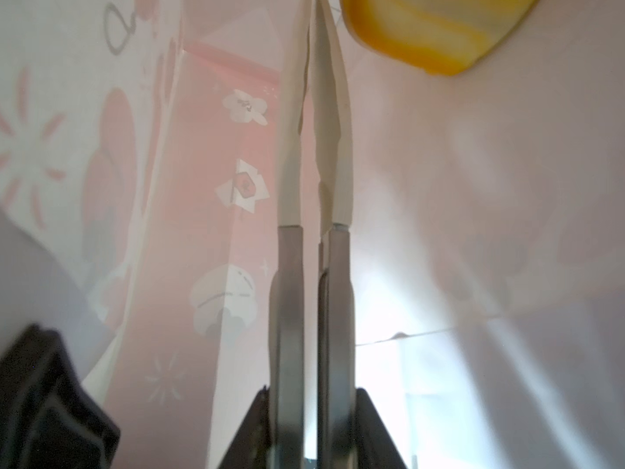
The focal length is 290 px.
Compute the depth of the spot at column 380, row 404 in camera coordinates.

0.244 metres

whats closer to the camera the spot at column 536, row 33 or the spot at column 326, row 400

the spot at column 326, row 400

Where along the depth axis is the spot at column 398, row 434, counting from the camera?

0.230 metres

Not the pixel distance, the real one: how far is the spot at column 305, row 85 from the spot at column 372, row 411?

0.097 metres

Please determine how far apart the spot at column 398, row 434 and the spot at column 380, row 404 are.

0.023 metres

